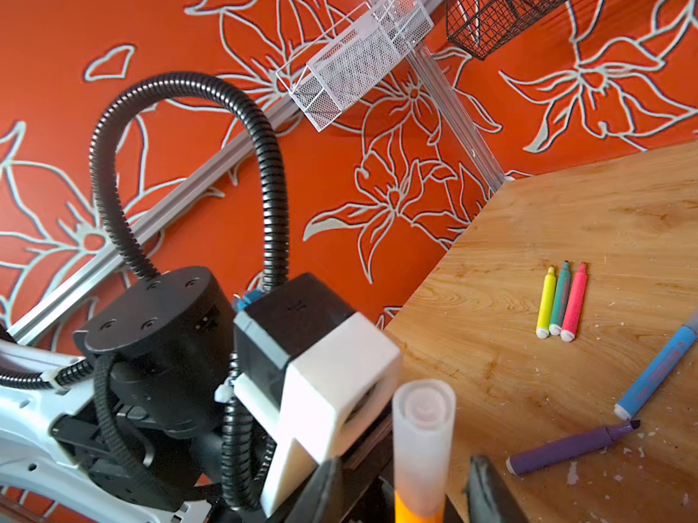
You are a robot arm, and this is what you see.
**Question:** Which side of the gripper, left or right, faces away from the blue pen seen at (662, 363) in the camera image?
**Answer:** left

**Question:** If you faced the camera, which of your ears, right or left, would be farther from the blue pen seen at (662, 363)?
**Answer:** right

